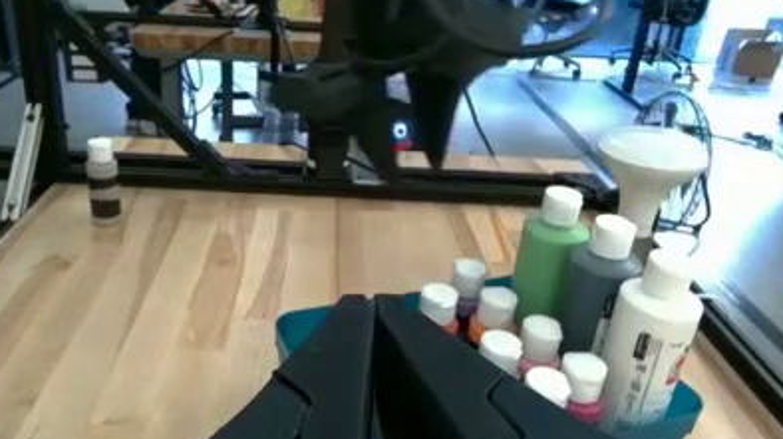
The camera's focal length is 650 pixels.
> how long the tall white bottle seen at [650, 332] is?
11.7 centimeters.
> Between the tall white bottle seen at [650, 332] and the big green bottle seen at [553, 235], how far is it?
10.5 centimeters.
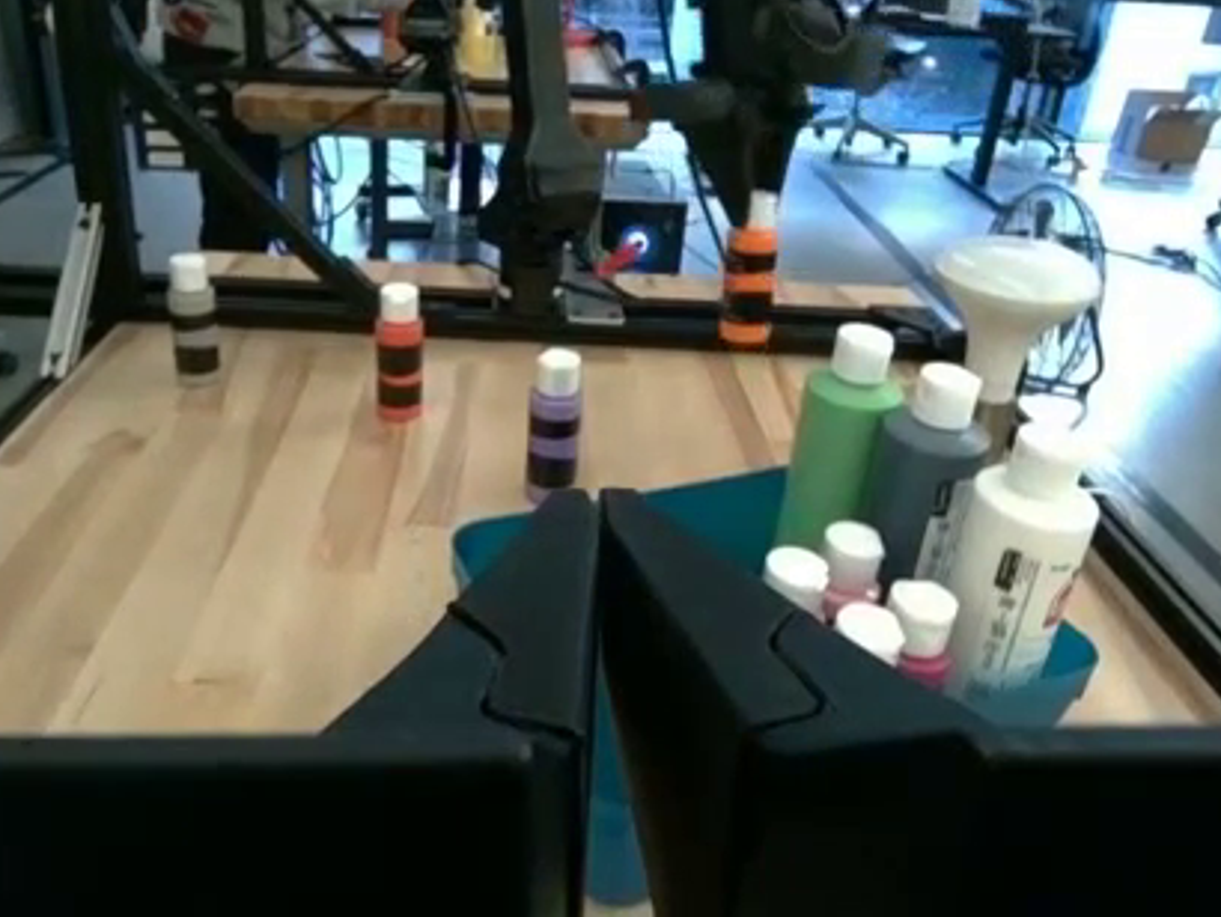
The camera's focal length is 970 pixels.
> Between the big green bottle seen at [856, 394] and the tall white bottle seen at [1034, 513], how far is it?
10.9 centimeters.
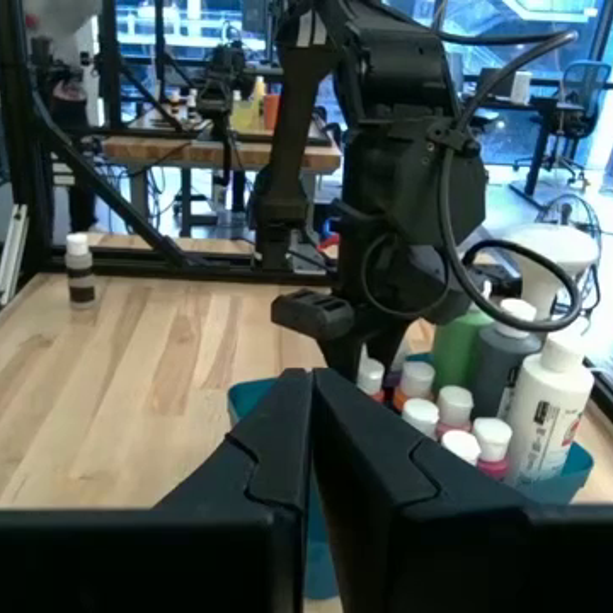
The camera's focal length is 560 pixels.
> Between the tall white bottle seen at [552, 390] and the small white bottle seen at [419, 409], how far is it?
9.3 centimeters.
